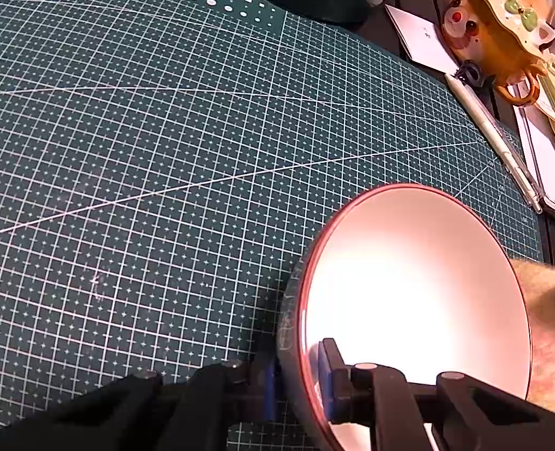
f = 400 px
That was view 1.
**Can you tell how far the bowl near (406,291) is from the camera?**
Approximately 165 millimetres.

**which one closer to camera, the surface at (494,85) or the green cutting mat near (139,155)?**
The green cutting mat near (139,155).

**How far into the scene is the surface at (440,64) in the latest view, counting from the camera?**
Approximately 322 millimetres.

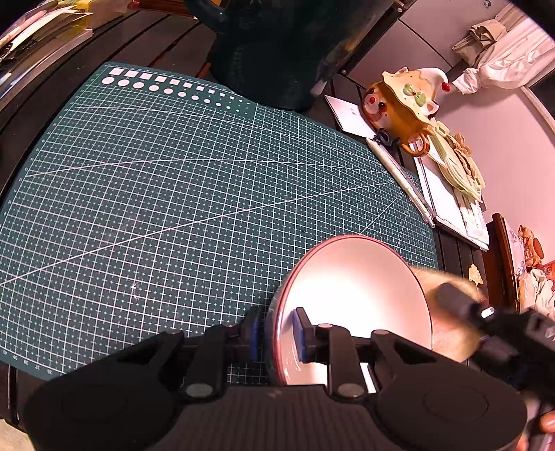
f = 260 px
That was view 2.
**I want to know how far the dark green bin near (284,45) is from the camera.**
Approximately 187 millimetres.

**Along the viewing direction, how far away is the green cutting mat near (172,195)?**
Approximately 172 millimetres.

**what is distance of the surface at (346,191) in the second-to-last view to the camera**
Approximately 216 millimetres.

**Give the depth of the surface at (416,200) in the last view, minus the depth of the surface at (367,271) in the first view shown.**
139 millimetres.

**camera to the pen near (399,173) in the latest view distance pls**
Approximately 297 millimetres.

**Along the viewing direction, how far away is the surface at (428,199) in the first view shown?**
Approximately 156 millimetres.

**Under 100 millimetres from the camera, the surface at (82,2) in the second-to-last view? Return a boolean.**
False

